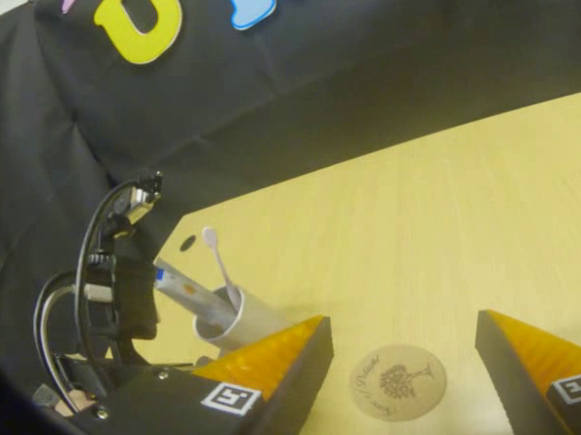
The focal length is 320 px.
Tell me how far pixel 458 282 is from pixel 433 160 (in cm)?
26.5

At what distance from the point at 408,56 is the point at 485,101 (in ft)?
0.55

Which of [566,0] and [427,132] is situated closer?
[566,0]

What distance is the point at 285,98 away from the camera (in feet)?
1.95

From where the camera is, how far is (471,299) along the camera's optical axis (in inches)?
9.96

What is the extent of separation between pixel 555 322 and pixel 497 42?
1.540 ft

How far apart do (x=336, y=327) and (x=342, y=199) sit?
0.26 metres

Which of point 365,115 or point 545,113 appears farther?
point 365,115

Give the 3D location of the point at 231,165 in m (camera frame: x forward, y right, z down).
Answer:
(0.777, -0.153, -0.142)

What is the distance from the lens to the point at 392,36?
0.41 meters

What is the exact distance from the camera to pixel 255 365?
0.11m

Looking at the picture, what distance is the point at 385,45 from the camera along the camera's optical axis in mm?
432

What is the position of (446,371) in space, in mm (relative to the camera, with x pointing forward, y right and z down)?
(217, 119, 156)

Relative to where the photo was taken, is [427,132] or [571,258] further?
[427,132]

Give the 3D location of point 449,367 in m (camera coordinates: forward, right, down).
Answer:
(0.218, 0.122, 0.153)

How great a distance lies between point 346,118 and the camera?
1.881 feet

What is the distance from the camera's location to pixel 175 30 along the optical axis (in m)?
0.58

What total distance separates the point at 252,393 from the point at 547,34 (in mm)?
594

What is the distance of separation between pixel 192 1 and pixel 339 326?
0.73 m

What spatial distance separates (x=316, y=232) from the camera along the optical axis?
1.603 ft

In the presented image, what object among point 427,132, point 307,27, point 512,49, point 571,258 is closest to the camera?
point 571,258

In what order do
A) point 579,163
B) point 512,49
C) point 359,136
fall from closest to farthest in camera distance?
1. point 579,163
2. point 512,49
3. point 359,136

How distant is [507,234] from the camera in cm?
27.5
